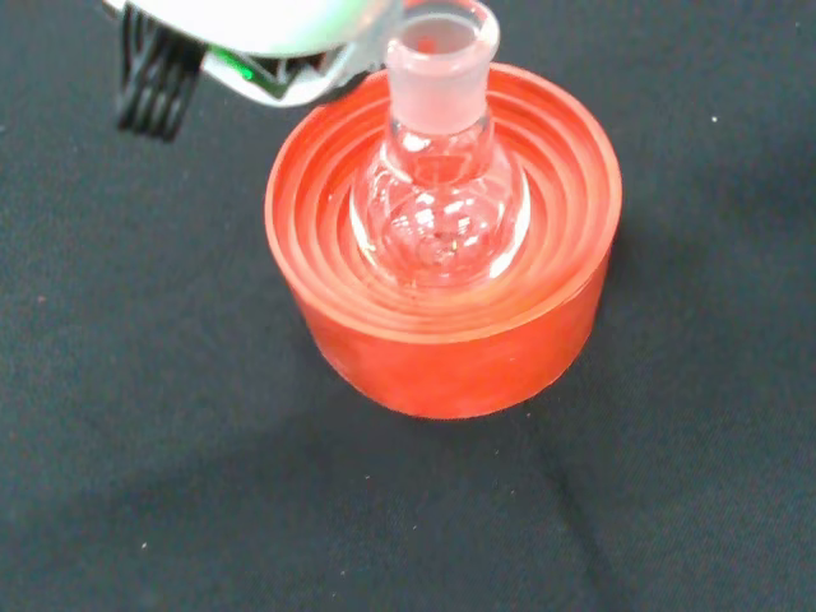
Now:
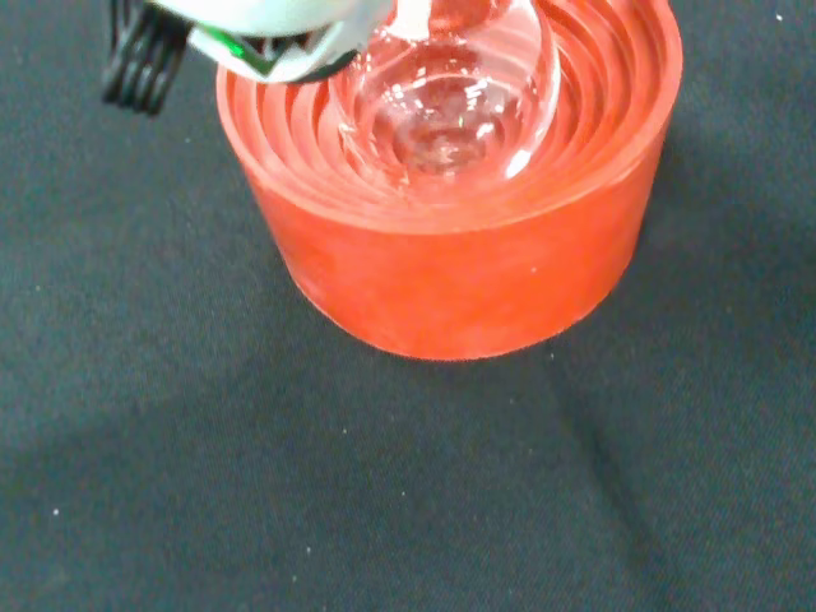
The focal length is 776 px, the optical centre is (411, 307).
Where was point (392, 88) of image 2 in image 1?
[400, 219]
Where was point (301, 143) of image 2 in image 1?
[331, 255]
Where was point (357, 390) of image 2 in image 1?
[376, 444]
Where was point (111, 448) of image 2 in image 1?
[183, 493]
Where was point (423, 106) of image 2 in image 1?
[424, 229]
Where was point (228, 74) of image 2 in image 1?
[275, 206]
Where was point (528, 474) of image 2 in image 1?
[510, 511]
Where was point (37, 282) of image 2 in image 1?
[112, 353]
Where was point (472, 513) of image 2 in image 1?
[467, 542]
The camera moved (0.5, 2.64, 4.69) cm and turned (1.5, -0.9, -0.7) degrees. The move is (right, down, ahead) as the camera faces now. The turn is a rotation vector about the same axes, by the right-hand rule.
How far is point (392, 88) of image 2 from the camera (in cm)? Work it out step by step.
In image 1: (400, 219)
Lens distortion: small
With the camera's turn undone = (400, 219) rotated by (-1.5, 0.9, 0.7) degrees = (413, 239)
Disparity in y = 239 - 88 = 151 px
Pixels from centre = 239 - 307 = -68 px
Depth = (focal length * move down - pixels from centre * move ahead) / disparity = (776 * 2.64 - (-68) * 4.69) / 151 = (2048.64 - (-318.92)) / 151 = 2367.56 / 151 = 15.7 cm
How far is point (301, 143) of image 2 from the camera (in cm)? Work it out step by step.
In image 1: (331, 255)
Lens distortion: small
With the camera's turn undone = (331, 255) rotated by (-1.5, 0.9, 0.7) degrees = (344, 275)
Disparity in y = 275 - 143 = 132 px
Pixels from centre = 275 - 307 = -32 px
Depth = (focal length * move down - pixels from centre * move ahead) / disparity = (776 * 2.64 - (-32) * 4.69) / 132 = (2048.64 - (-150.08)) / 132 = 2198.72 / 132 = 16.7 cm
